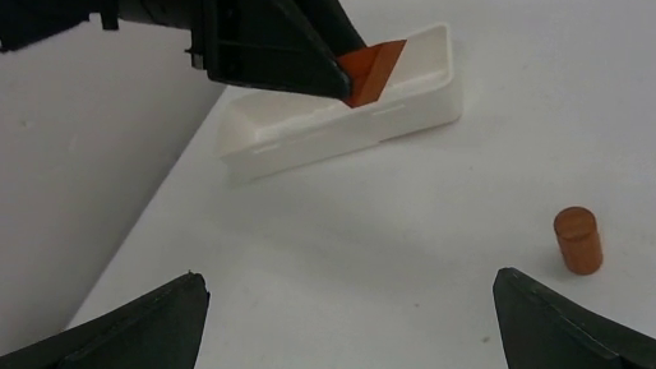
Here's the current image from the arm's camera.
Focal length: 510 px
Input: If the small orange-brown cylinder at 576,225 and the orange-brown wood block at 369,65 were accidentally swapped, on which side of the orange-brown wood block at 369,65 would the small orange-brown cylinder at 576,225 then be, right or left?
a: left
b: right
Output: a
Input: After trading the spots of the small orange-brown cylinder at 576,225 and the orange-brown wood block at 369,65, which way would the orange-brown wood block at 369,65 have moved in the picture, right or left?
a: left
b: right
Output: b
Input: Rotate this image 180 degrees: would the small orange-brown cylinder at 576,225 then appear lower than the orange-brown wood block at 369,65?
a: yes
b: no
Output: b
